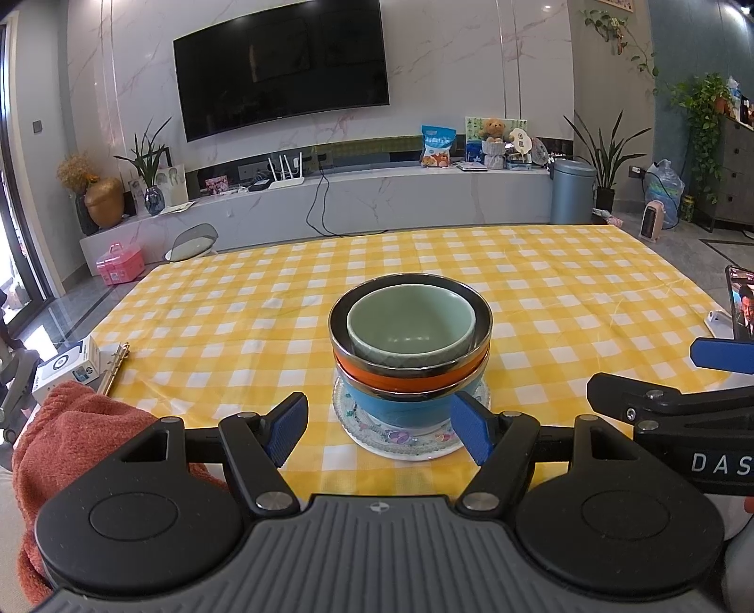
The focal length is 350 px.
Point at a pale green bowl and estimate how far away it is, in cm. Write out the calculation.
Location: (412, 324)
Edges: (347, 325), (474, 325)
Apparent size = 474 − 347 = 127 px
Physical size ≈ 9.8 cm
Distance from the camera = focal length × physical size ÷ apparent size = 350 × 9.8 ÷ 127 = 27.0 cm
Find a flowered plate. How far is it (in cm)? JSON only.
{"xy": [394, 443], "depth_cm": 28.0}
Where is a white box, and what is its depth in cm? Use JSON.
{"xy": [79, 362], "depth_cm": 34.5}
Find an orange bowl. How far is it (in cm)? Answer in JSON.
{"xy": [389, 384], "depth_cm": 24.4}
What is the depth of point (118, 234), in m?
1.832
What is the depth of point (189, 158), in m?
1.846
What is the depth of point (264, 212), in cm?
181.3
